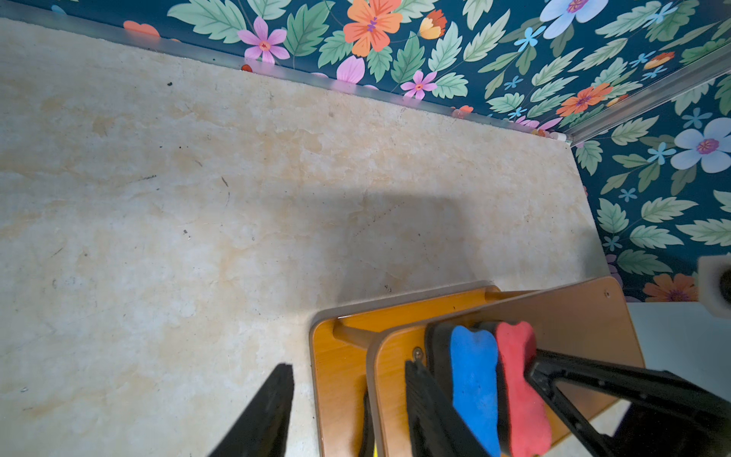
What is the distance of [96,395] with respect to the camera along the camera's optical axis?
199mm

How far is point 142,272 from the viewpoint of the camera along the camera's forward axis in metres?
0.23

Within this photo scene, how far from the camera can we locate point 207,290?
0.24 meters

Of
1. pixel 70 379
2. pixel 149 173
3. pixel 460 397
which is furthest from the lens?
pixel 149 173

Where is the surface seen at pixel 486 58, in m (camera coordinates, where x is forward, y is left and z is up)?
(0.394, -0.205, 0.249)

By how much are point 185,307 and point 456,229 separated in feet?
1.19

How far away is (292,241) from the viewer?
28.9cm

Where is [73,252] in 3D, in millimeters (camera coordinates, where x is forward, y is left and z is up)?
(214, 236, -17)

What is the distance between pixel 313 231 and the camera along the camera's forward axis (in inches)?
11.90

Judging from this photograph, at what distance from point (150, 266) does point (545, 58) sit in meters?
0.60

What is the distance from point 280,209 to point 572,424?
0.28 m

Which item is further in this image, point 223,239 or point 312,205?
point 312,205

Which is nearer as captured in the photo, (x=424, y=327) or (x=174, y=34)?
(x=424, y=327)

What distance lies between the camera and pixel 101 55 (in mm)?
259

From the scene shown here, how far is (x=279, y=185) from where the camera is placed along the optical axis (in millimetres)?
299

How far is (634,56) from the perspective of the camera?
0.43 metres

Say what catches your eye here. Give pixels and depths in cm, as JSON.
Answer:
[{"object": "blue eraser", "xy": [472, 375], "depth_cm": 14.5}]

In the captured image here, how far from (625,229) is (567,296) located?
0.54 m
